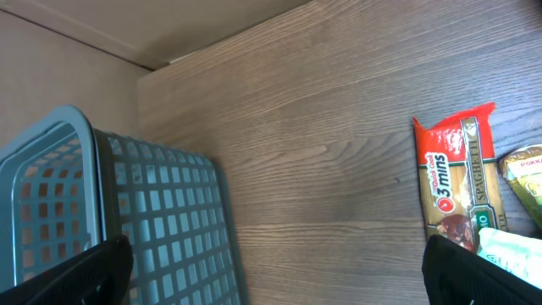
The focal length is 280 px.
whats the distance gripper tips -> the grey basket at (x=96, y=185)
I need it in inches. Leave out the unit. 10.4
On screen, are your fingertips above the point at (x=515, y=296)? yes
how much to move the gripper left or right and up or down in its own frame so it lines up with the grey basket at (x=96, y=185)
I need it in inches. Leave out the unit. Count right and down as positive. [-7.2, 3.3]
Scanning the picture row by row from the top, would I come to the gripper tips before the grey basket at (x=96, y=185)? no
